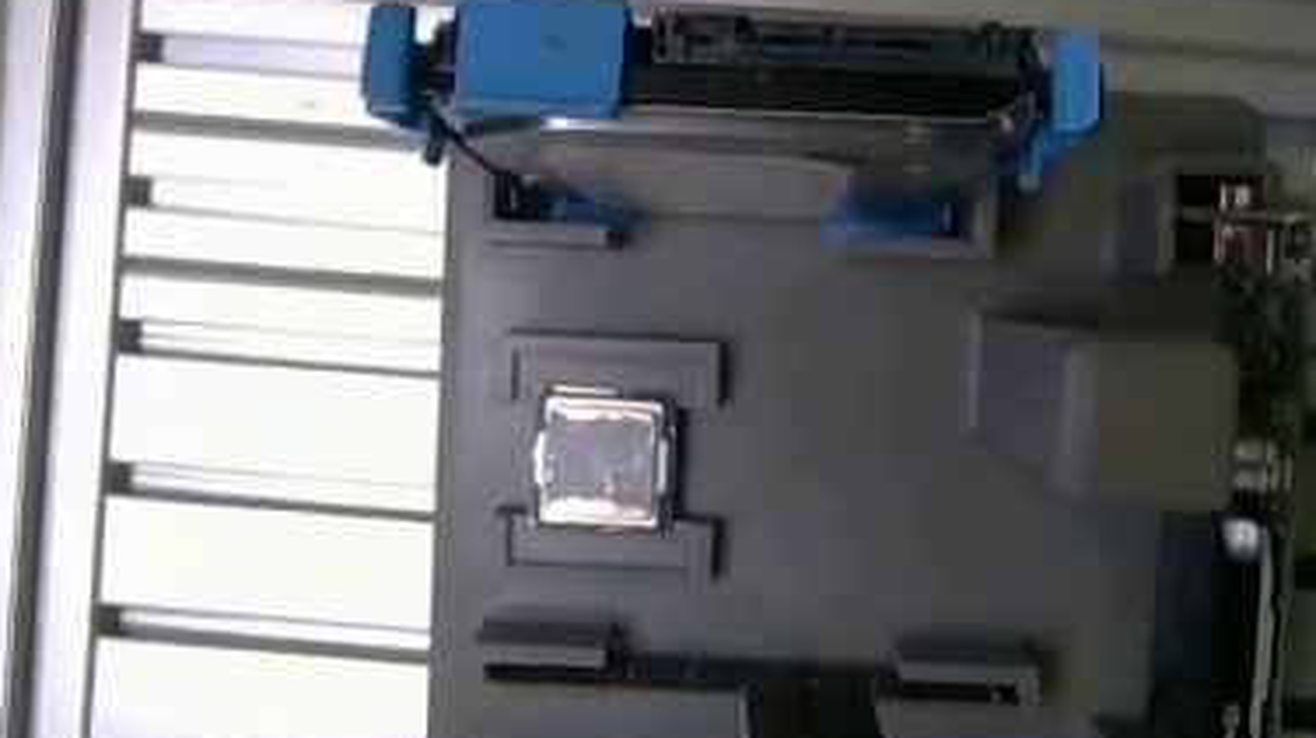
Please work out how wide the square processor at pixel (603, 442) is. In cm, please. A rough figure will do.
4 centimetres, roughly.

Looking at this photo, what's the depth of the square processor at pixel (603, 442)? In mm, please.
Its depth is about 358 millimetres.

